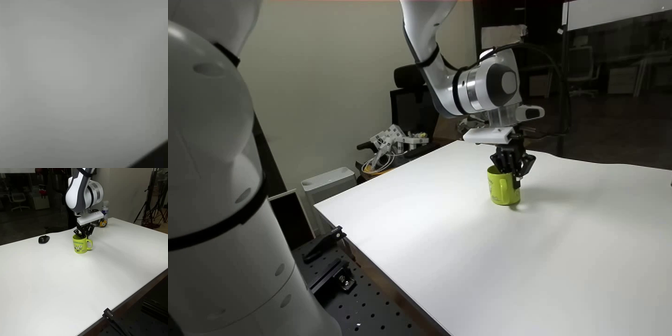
Is distance camera to point (36,160) smaller than 48 centimetres?
yes

What's the depth of point (106,51) in this frame (centimetres)?
23.1

Tell me: point (72,137) or point (127,10), which is nearer the camera?
point (127,10)

Compute the depth of point (8,19) in camera coordinates. Give it in centimetres.
24.5

